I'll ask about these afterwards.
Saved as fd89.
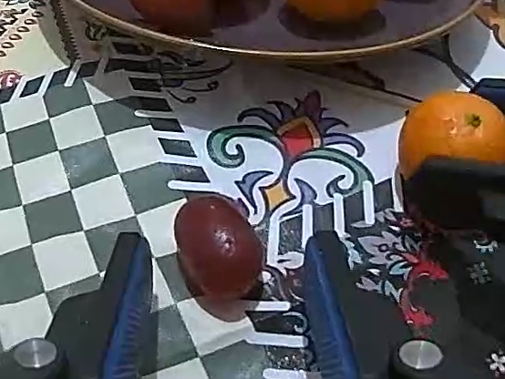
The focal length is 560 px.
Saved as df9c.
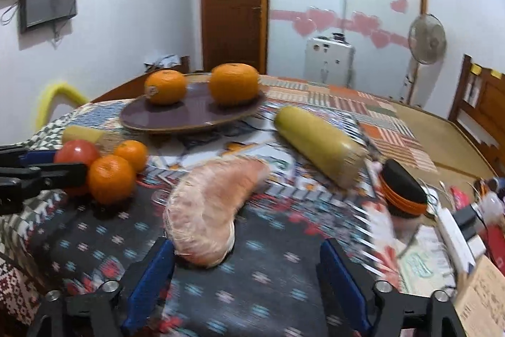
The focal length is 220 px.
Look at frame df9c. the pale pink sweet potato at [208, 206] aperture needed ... 4.2 cm
